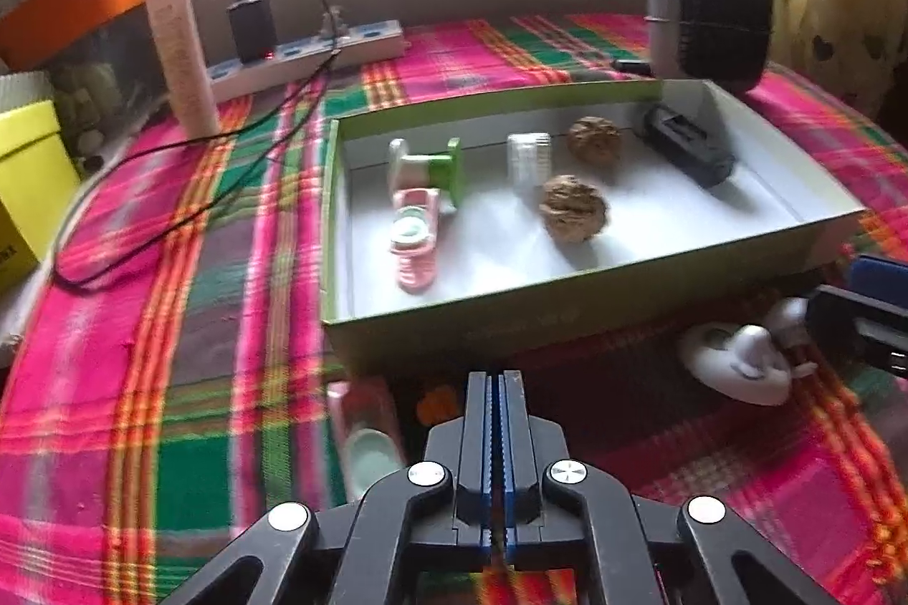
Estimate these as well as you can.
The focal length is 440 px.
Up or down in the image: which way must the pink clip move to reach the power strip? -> up
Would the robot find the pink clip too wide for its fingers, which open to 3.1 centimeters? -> No
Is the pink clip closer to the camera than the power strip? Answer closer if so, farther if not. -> closer
